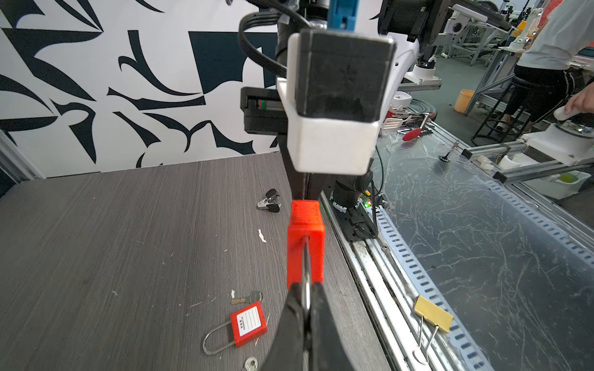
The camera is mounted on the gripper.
Would the surface at [300, 338] be more than 5cm from the camera in this shot?
Yes.
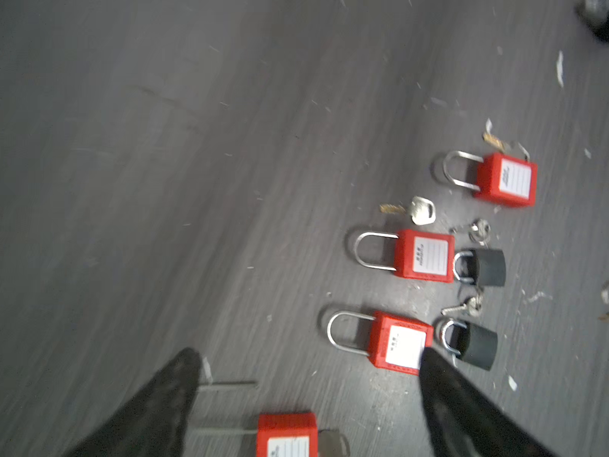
Would the surface at [510, 412] be more than 19cm from the camera in this shot?
Yes.
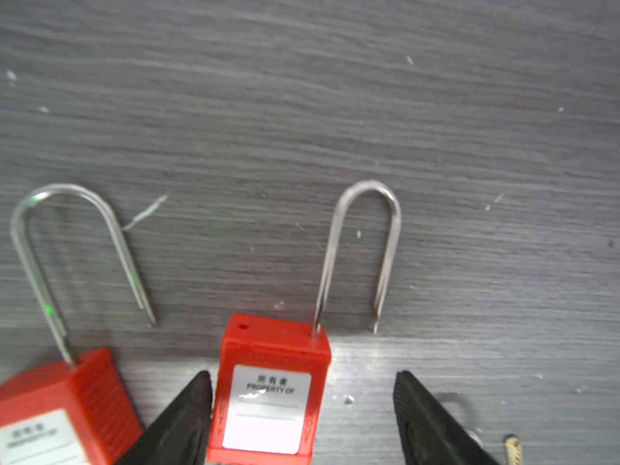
Would the surface at [300, 88] be more than 20cm from the camera in this shot?
No.
